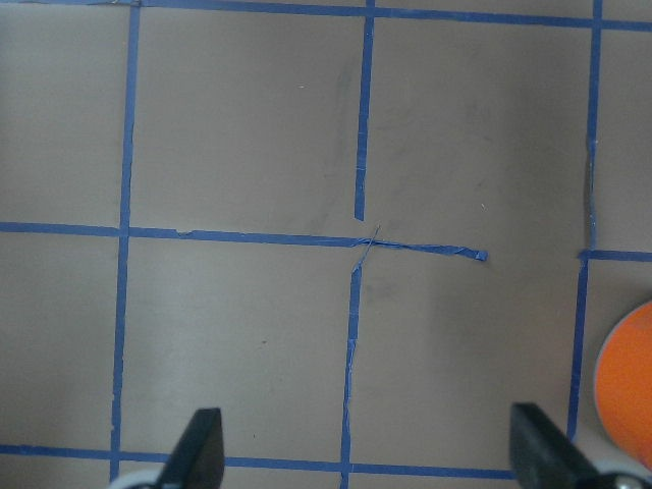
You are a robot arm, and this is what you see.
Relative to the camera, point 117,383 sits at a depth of 0.503 meters.
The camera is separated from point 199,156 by 0.496 meters.
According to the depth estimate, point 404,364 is 0.503 meters from the camera.
